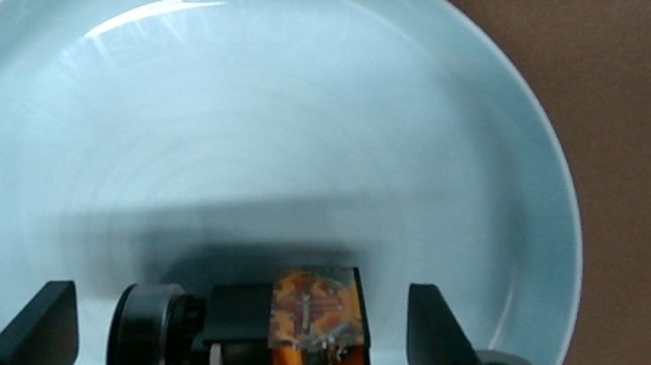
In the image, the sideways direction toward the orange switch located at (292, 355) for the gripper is right.
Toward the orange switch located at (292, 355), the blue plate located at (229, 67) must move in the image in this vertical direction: down.
